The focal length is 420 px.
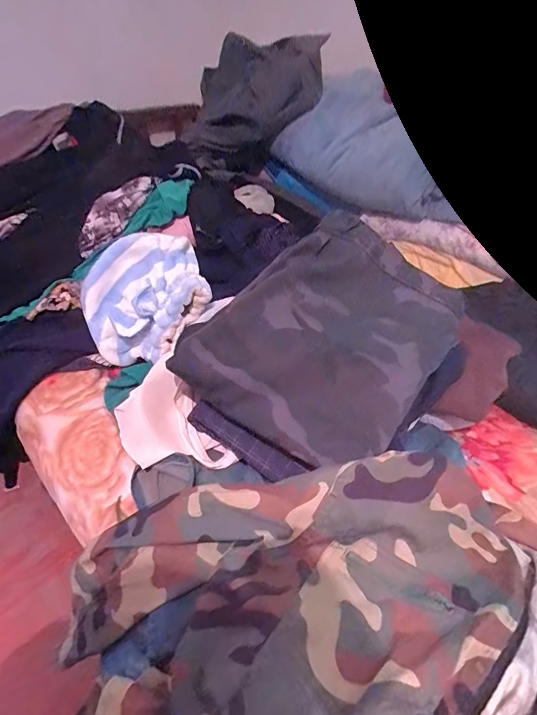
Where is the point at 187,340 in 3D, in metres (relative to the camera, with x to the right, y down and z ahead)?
(-0.098, -0.021, 0.505)

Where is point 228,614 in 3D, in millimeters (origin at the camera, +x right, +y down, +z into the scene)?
(-37, 236, 376)

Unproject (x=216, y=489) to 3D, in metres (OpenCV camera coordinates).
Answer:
(-0.059, 0.150, 0.471)

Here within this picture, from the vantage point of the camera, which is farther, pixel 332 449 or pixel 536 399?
pixel 536 399

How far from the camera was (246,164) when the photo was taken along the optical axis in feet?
3.82

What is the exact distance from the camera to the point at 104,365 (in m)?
0.70

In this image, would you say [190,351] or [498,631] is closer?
[498,631]

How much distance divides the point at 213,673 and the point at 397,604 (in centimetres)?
18.2

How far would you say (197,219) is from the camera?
0.79m

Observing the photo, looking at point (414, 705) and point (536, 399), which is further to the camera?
point (536, 399)

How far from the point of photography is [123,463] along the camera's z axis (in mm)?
561

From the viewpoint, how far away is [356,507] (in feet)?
1.40

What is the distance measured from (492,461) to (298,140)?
86.7 cm

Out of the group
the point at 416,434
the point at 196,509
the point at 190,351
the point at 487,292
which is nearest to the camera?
the point at 196,509

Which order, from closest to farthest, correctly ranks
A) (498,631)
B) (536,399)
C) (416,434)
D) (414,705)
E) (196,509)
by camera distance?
(414,705) < (498,631) < (196,509) < (416,434) < (536,399)

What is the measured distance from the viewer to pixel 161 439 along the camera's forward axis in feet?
1.84

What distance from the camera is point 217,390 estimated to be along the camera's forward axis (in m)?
0.50

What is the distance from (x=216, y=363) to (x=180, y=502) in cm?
16.4

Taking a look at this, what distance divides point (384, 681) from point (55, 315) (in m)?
0.69

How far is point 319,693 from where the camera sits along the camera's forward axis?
1.074ft

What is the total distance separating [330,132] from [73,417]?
884mm

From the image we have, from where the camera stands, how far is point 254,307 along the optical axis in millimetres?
529

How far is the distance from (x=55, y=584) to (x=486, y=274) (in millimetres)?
1281
